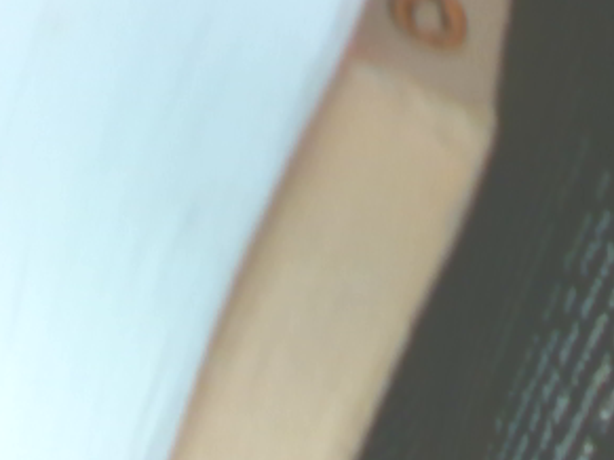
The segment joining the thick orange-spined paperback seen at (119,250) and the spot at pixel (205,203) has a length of 10 millimetres.
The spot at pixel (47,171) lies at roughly 104 millimetres from the camera.
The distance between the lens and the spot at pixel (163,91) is 98 millimetres.
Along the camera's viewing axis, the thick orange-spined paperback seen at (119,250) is 109 millimetres out.
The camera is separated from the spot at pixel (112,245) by 109 millimetres.
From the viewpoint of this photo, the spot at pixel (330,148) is 103 millimetres away.
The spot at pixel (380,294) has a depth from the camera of 114 millimetres.
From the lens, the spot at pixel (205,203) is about 105 millimetres away.
